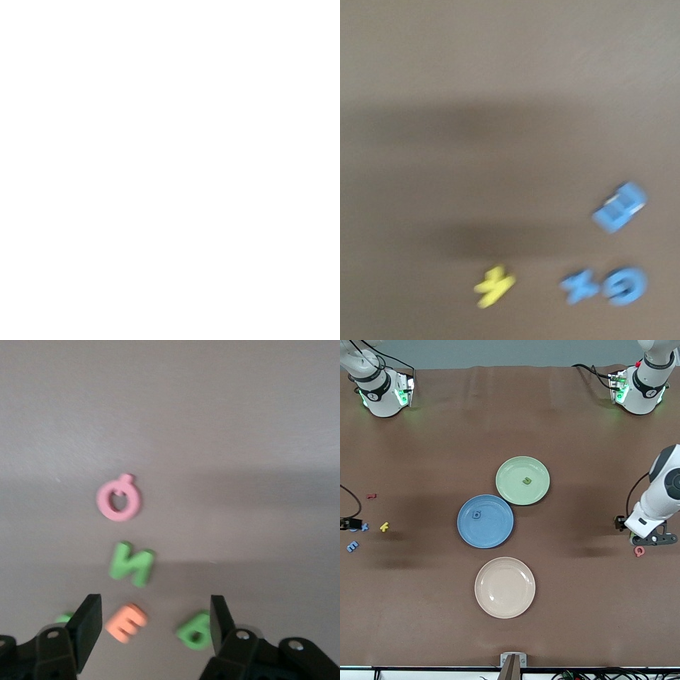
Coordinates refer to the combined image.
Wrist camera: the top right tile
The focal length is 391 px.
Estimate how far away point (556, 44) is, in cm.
28.2
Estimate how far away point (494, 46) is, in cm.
28.4
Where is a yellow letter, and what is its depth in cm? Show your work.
Location: (496, 286)
Edges: (484, 278), (501, 296)
Size in the image = sqrt((501 - 484)^2 + (296 - 278)^2) = 25 px
Physical size ≈ 2.2 cm
Depth = focal length * physical size / size in the image = 391 * 2.2 / 25 = 34.4 cm
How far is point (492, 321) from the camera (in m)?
0.353
